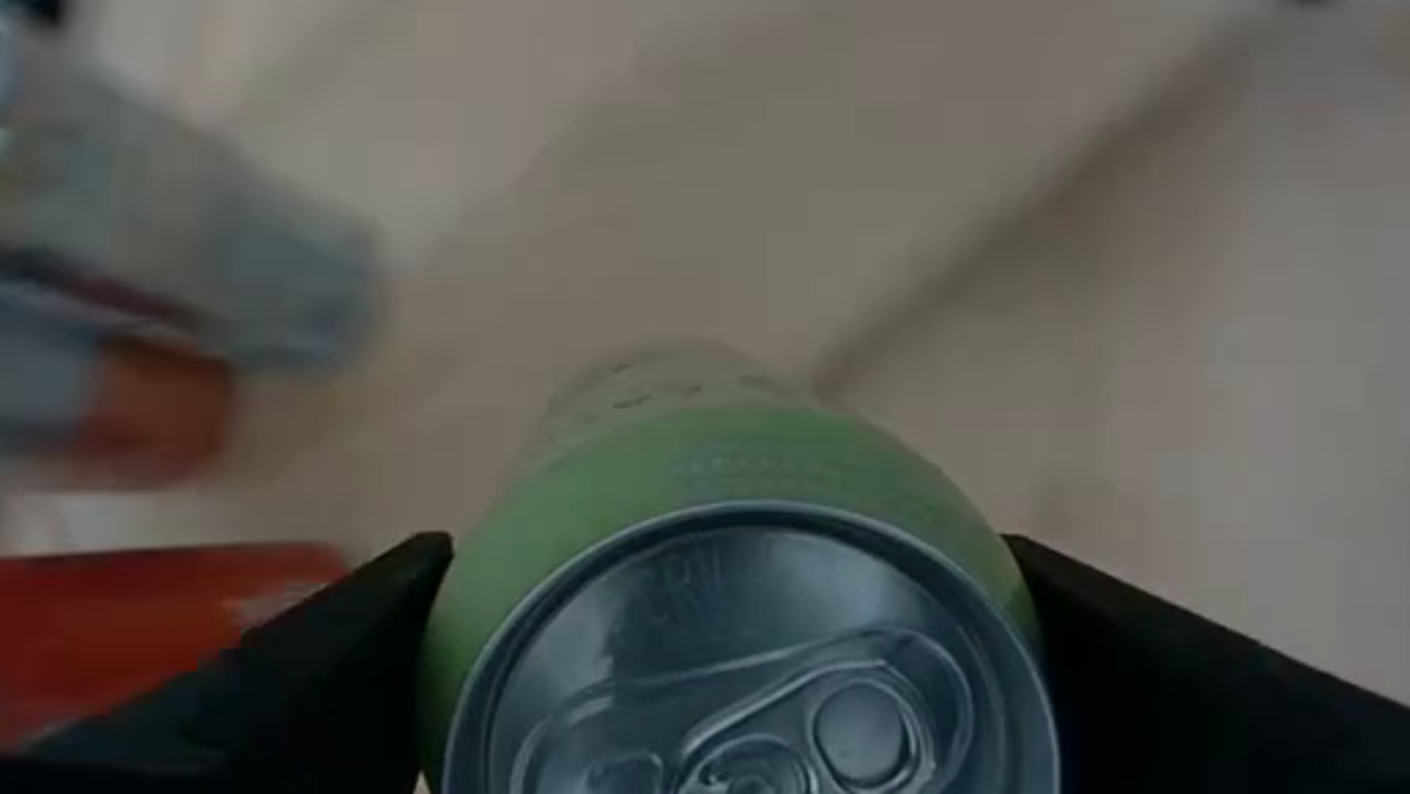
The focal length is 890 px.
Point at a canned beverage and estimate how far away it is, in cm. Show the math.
Position in the image: (740, 729)
Endpoints: (427, 629), (1032, 625)
Apparent size = sqrt((1032 - 427)^2 + (629 - 625)^2) = 605 px
Physical size ≈ 5.4 cm
Depth = focal length * physical size / apparent size = 890 * 5.4 / 605 = 7.9 cm
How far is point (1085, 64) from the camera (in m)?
0.219
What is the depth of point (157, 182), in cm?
17.3
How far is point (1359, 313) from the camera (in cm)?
23.9
